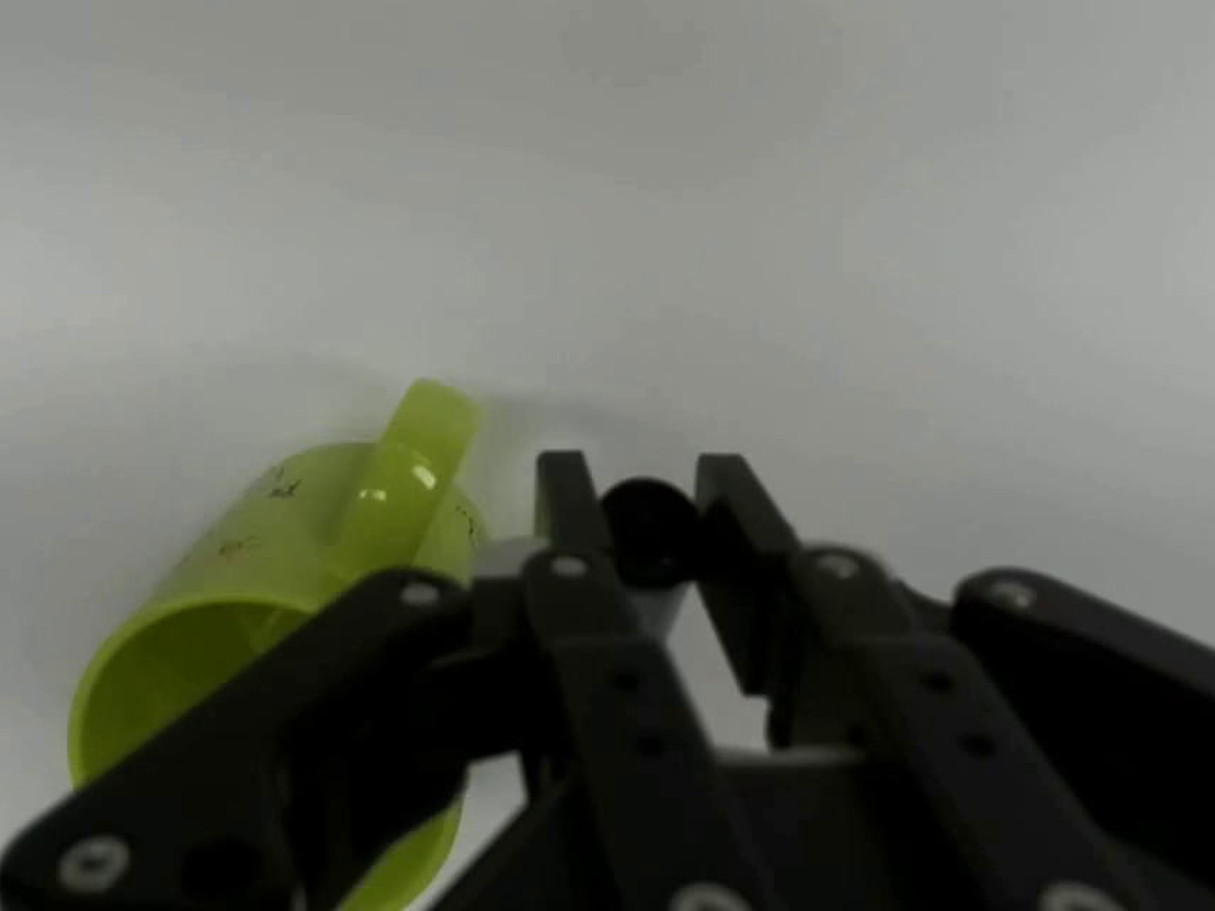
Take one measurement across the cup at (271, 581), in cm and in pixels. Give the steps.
Physical size ~ 9.2 cm
Opposite edges: (74, 698), (454, 475)
Apparent size = sqrt((454 - 74)**2 + (698 - 475)**2) = 441 px
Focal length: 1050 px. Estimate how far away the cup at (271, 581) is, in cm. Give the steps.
Depth = focal length * physical size / apparent size = 1050 * 9.2 / 441 = 21.9 cm
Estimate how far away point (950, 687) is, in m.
0.10
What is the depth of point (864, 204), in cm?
25.9
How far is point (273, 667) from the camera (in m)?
0.11
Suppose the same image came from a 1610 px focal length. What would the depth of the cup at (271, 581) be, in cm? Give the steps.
Depth = focal length * physical size / apparent size = 1610 * 9.2 / 441 = 33.6 cm
